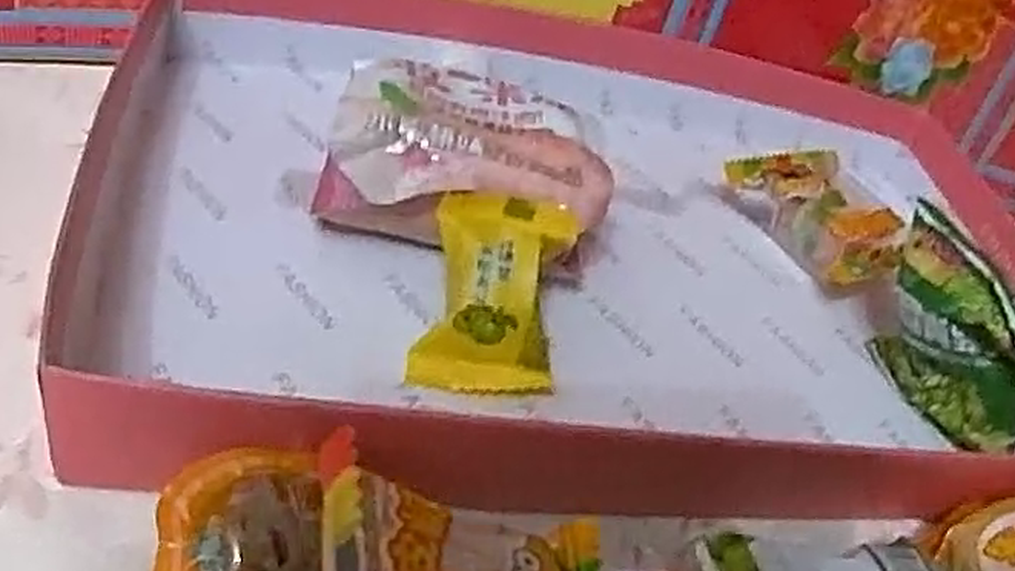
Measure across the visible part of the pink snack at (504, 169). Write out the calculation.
True span ~ 6.9 cm
Endpoints: (330, 133), (612, 192)
Span in pixels = sqrt((612 - 330)**2 + (192 - 133)**2) = 288 px
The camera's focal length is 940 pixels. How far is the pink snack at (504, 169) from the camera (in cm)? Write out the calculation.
Depth = focal length * true span / span in pixels = 940 * 6.9 / 288 = 22.5 cm
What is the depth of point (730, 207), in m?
0.291
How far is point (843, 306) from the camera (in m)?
0.271
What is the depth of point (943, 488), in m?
0.204
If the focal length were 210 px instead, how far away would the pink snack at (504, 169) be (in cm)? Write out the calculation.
Depth = focal length * true span / span in pixels = 210 * 6.9 / 288 = 5.0 cm
